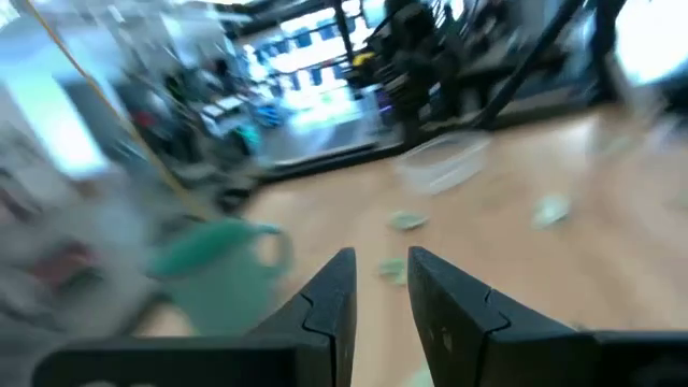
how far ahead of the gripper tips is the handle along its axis I'd say 0.265 meters.
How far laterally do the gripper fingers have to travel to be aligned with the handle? Just about 0.103 meters left.
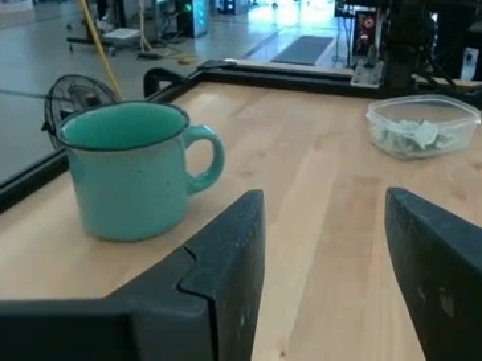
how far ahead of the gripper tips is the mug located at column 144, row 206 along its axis I'd say 0.223 meters.
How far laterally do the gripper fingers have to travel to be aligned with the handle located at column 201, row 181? Just about 0.092 meters left.
